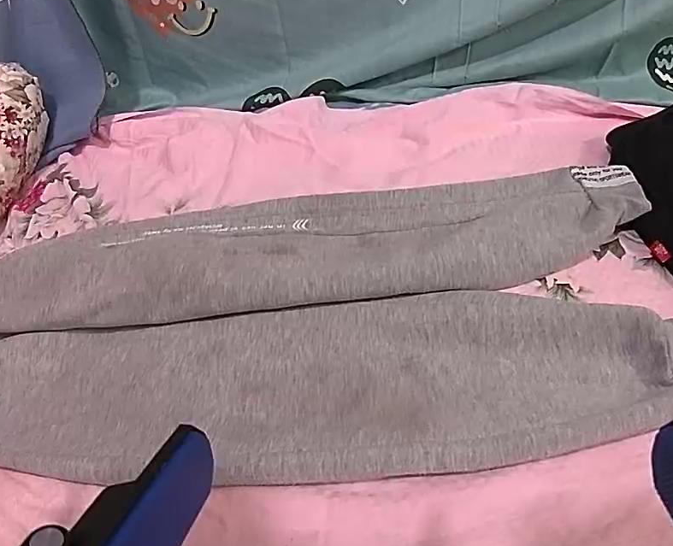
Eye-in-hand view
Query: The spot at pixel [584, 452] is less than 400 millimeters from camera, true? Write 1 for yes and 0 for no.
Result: 1
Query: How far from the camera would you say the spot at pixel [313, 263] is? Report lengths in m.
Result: Roughly 0.443 meters from the viewpoint.
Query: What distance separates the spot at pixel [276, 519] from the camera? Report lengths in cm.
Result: 28.9 centimeters, roughly.
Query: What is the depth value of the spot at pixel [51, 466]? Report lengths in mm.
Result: Close to 327 millimeters.
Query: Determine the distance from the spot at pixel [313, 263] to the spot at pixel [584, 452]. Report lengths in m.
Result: Approximately 0.260 meters.
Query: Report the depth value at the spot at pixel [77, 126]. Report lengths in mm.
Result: About 682 millimeters from the camera.
